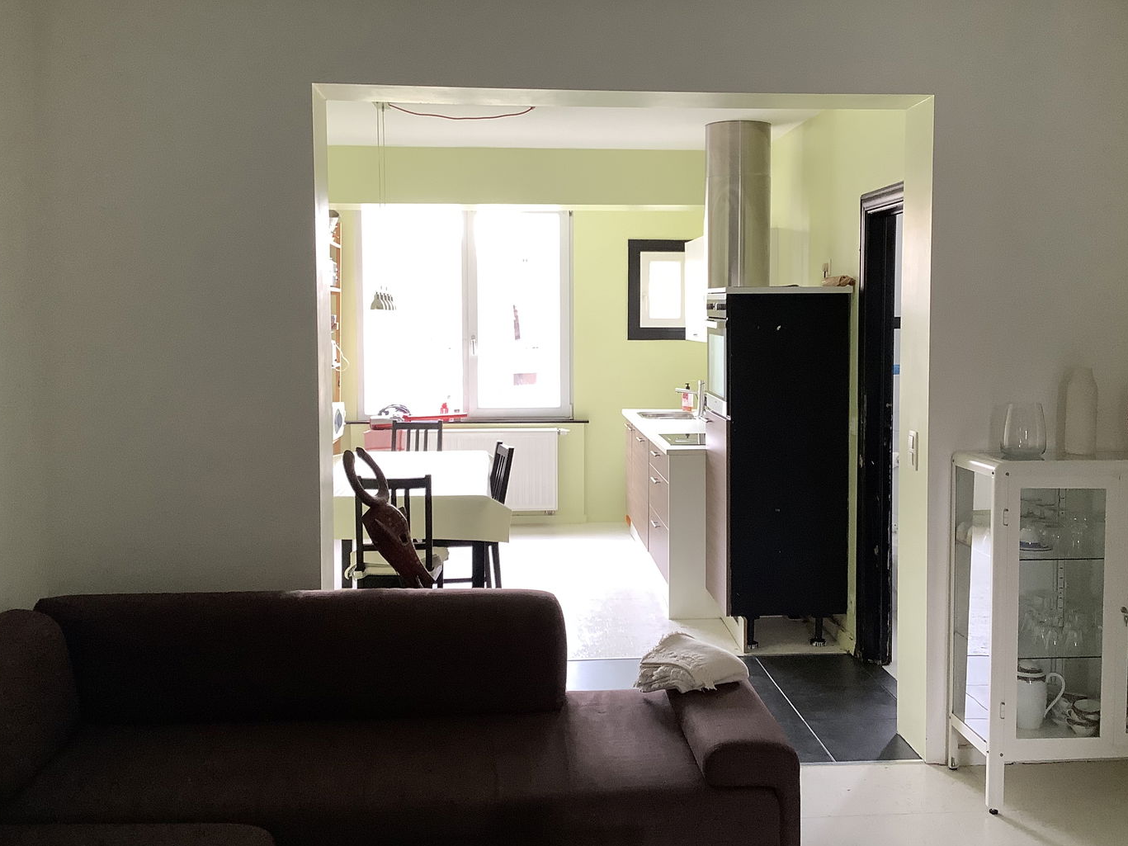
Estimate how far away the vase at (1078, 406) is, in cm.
402.2
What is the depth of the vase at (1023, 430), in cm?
399.5
